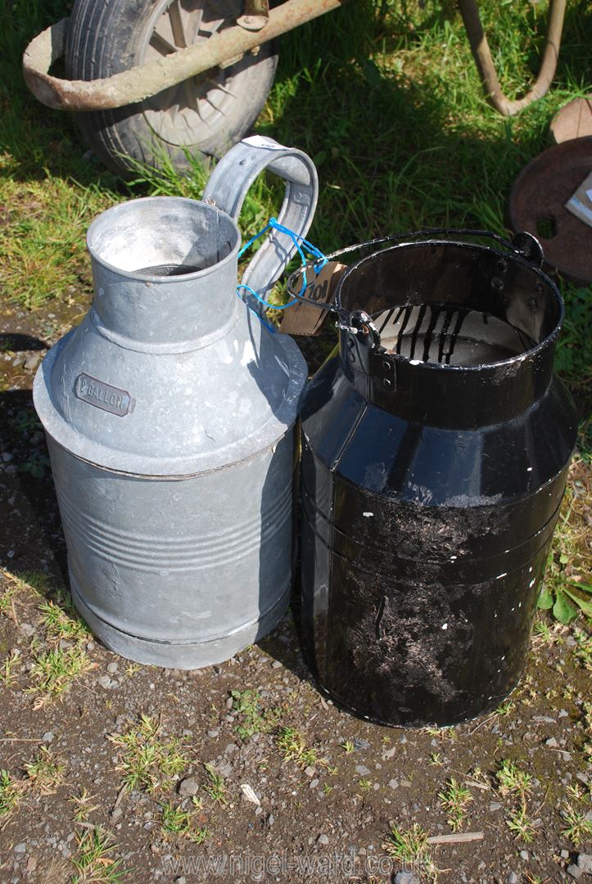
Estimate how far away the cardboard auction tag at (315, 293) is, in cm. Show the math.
Edges: (329, 261), (295, 336)
Physical span ≈ 21.8 cm
Span in pixels = √((329 - 295)² + (336 - 261)²) = 82 px
Focal length ≈ 920 px
Distance from the camera = focal length × physical span / span in pixels = 920 × 21.8 / 82 = 244.6 cm
